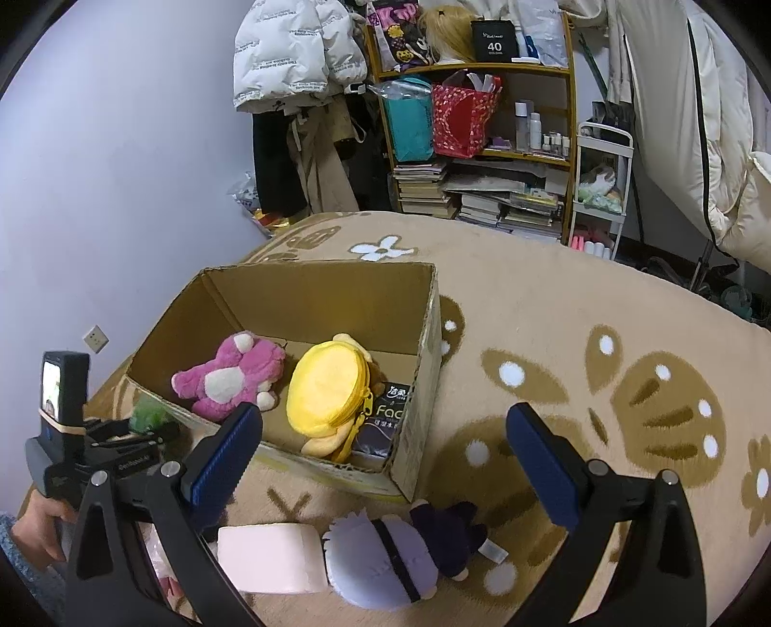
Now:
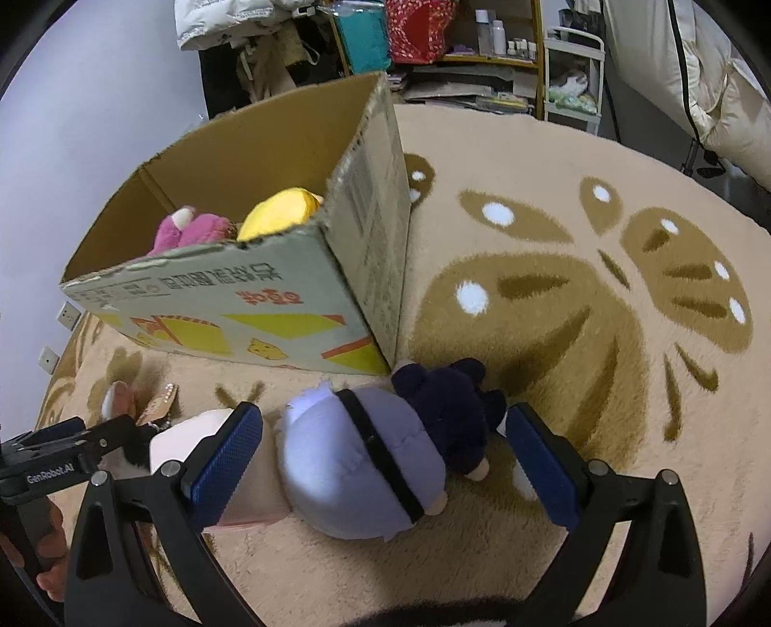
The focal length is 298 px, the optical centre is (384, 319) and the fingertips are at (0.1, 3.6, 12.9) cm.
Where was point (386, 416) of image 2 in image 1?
[404, 544]
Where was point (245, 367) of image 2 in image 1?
[295, 478]
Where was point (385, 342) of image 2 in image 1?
[408, 491]
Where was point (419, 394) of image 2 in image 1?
[428, 529]
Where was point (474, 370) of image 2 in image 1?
[468, 512]
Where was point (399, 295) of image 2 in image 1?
[423, 448]
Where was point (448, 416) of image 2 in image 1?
[444, 545]
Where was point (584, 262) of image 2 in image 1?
[574, 422]
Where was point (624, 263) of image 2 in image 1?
[609, 420]
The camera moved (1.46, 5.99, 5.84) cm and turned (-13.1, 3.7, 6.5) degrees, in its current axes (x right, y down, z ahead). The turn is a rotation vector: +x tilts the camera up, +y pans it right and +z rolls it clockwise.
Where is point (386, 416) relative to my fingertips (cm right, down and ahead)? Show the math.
Same point in image 1: (404, 544)
Lens distortion: too large to triangulate
Estimated depth ≈ 10.8 cm
Right of the camera = (x − centre x) × depth ÷ focal length = (386 − 384) × 10.8 ÷ 298 = 0.1 cm
Down from the camera = (y − centre y) × depth ÷ focal length = (416 − 319) × 10.8 ÷ 298 = 3.5 cm
From the fingertips = (right, down, depth) − fingertips = (0.1, 3.5, 10.8) − (0.1, 3.6, 12.9) = (0.0, -0.1, -2.1) cm
Between the fingers? yes
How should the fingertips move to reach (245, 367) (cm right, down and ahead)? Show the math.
Same point in image 1: (295, 478)
Lens distortion: noticeable, but triangulation still works here
Without the rotation = (295, 478) rotated by (13.1, -3.7, -6.5) degrees = (296, 410)
Disparity in x = 296 − 245 = 51 px
Pixels from centre = 296 − 384 = -88 px
Depth = (focal length × move right − pixels from centre × move ahead) ÷ disparity = (298 × 1.46 − (-88) × 5.84) ÷ 51 = (435.08 − (-513.92)) ÷ 51 = 949 ÷ 51 = 18.6 cm
Right of the camera ≈ -9.5 cm
Down from the camera ≈ 3.3 cm
From the fingertips = (right, down, depth) − fingertips = (-9.5, 3.3, 18.6) − (0.1, 3.6, 12.9) = (-9.6, -0.3, 5.7) cm
Between the fingers? no
